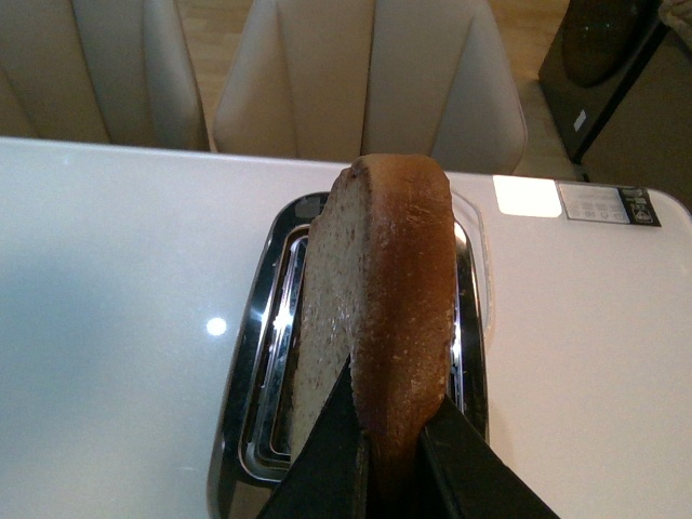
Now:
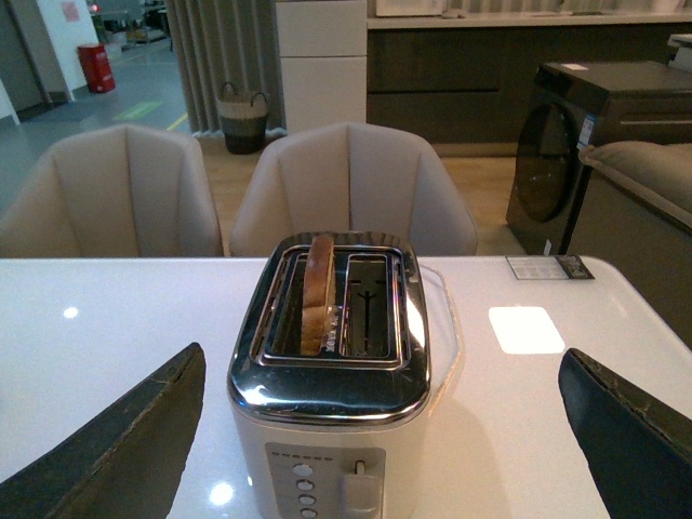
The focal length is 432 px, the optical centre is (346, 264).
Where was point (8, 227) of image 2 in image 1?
out of view
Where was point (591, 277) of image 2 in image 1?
[658, 224]
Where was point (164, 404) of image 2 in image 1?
on the gripper
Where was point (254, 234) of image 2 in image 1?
[245, 119]
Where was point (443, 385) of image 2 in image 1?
hidden
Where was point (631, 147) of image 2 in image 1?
out of view
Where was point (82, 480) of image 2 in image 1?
on the gripper
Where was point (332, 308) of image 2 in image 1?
hidden
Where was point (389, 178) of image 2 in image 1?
[426, 50]
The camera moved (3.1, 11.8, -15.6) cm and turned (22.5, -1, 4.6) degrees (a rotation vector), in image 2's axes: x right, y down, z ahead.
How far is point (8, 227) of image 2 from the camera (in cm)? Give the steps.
In image 1: out of view, so can't triangulate
Depth ~ 87.5 cm
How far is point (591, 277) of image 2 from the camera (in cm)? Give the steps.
In image 1: (658, 224)
Lens distortion: small
Corrected for the turn = (658, 224) rotated by (-22.5, 1, -4.6) degrees = (682, 371)
Parallax in y = 371 - 277 = 94 px
Pixels from centre = 371 - 264 = 107 px
Depth = (focal length * move down - pixels from centre * move ahead) / parallax = (432 * 11.8 - 107 * (-15.6)) / 94 = (5097.6 - (-1669.2)) / 94 = 6766.8 / 94 = 72.0 cm
